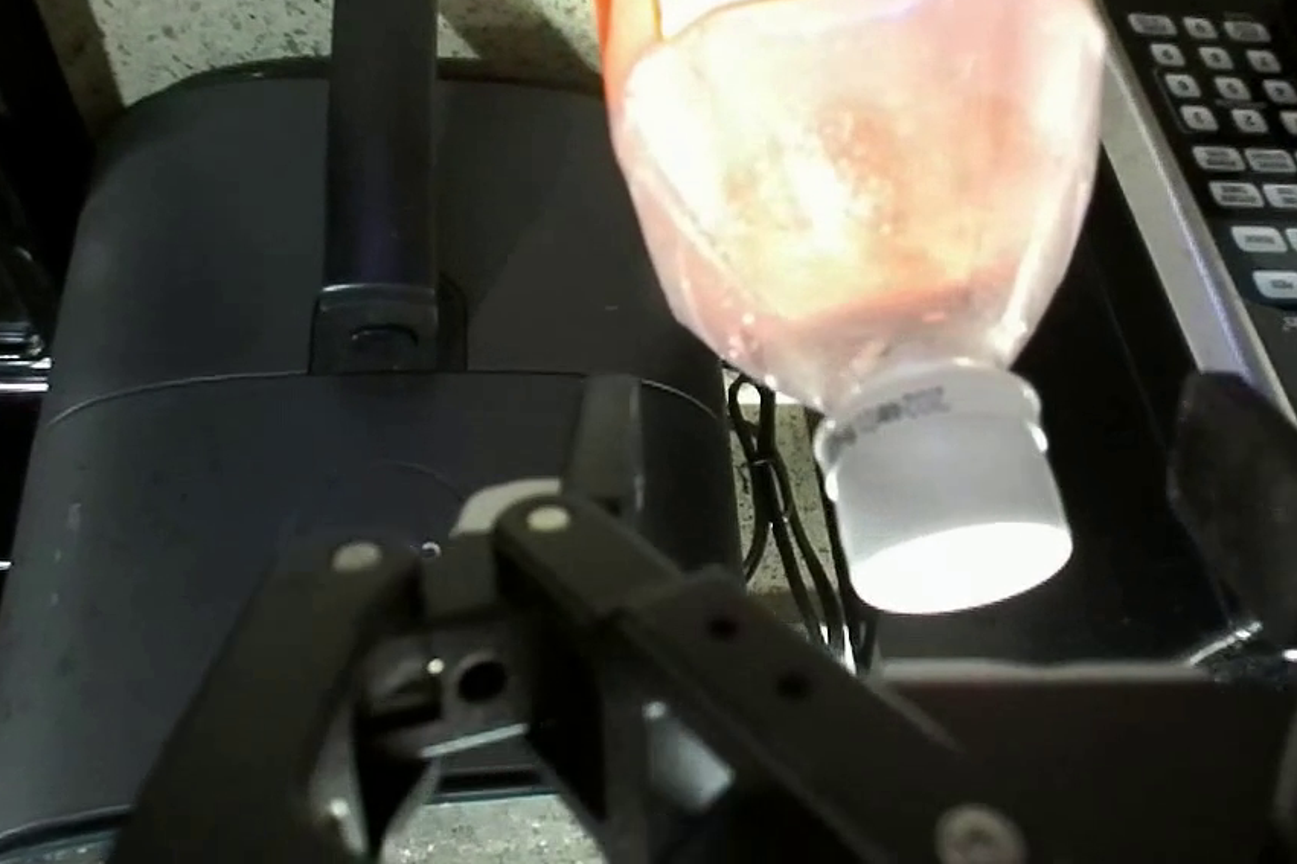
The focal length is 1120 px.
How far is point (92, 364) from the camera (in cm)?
38.4
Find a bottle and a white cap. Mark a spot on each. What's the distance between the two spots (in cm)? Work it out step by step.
Bottle: pixel (848, 23), depth: about 15.8 cm
White cap: pixel (956, 538), depth: about 14.9 cm
Difference in the image plane: about 7.2 cm
Depth difference = 15.8 - 14.9 = 0.9 cm
Straight-line distance = sqrt(difference in the image plane^2 + depth difference^2) = sqrt(7.2^2 + 0.9^2) = 7.3 cm
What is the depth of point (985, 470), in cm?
15.1
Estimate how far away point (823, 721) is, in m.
0.082
